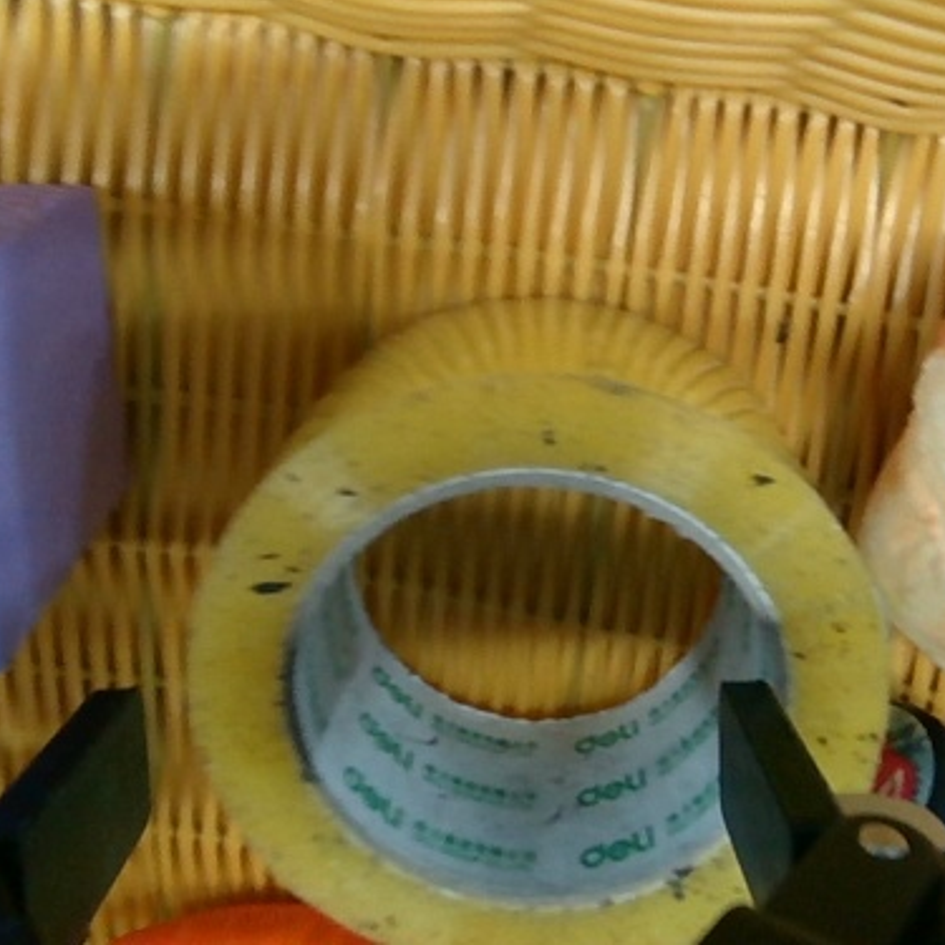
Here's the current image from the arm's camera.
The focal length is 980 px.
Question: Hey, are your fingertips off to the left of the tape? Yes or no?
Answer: yes

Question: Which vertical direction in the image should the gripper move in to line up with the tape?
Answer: up

